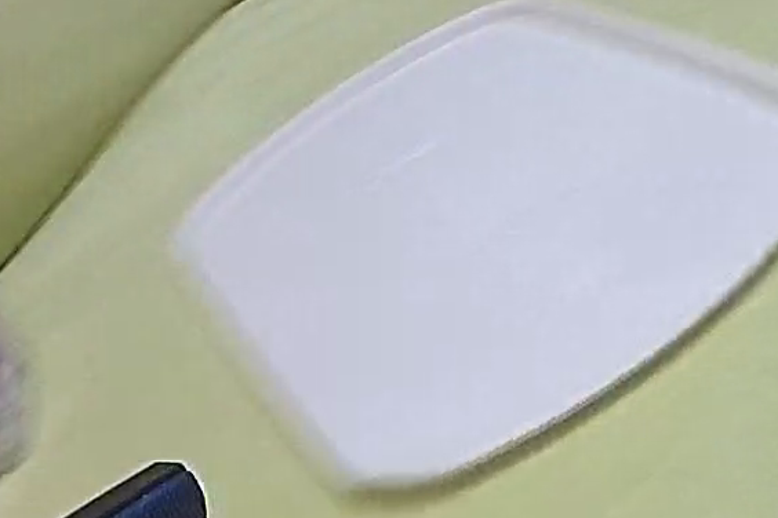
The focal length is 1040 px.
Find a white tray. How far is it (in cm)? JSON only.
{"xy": [516, 210], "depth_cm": 41.8}
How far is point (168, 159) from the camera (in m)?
0.619
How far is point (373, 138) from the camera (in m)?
0.507
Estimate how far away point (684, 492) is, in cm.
29.2
